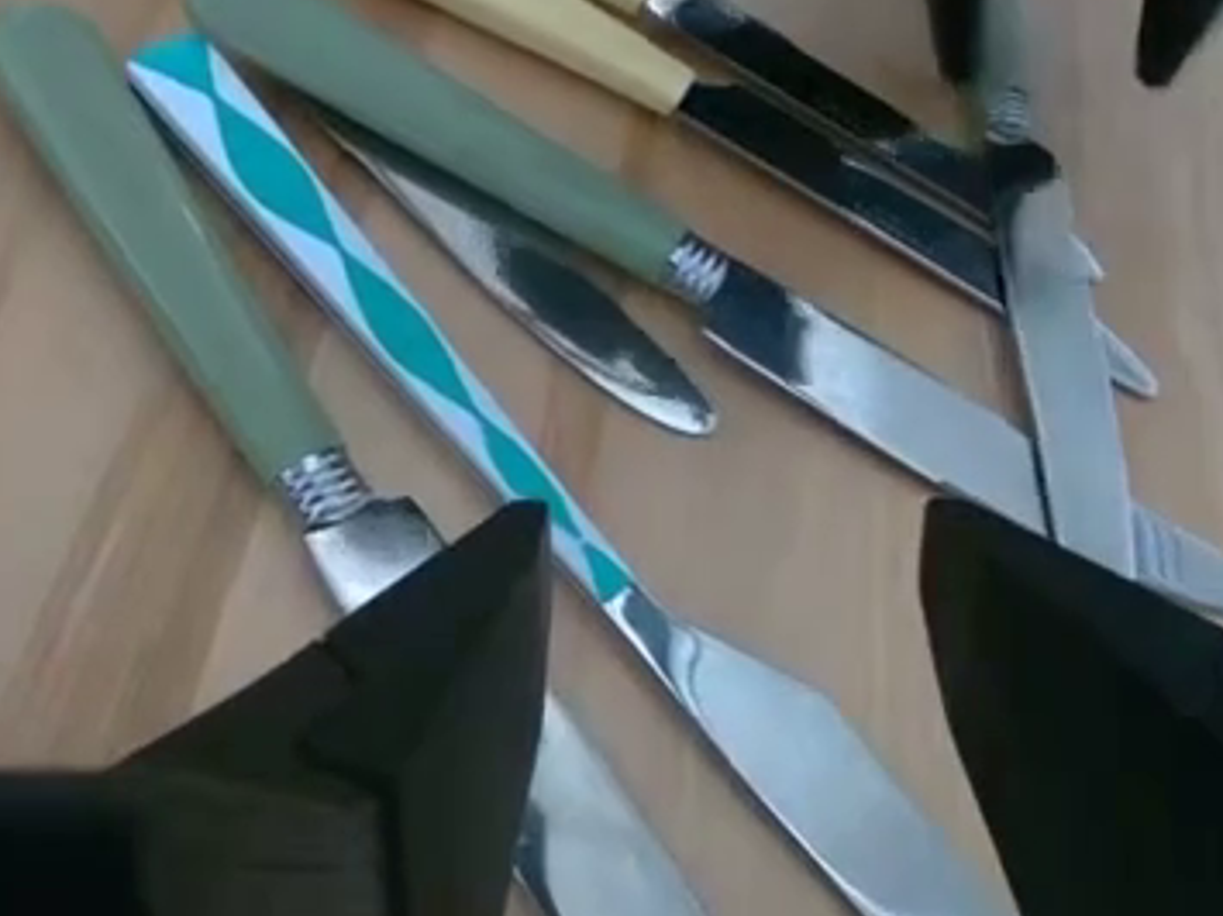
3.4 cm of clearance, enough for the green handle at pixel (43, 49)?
Yes.

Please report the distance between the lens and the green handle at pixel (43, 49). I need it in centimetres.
18.0 cm.

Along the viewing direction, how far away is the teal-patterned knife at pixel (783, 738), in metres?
0.162 m.

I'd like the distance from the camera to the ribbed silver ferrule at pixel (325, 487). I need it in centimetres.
16.0 cm.

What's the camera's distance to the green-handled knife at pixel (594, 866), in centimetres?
14.8 cm.

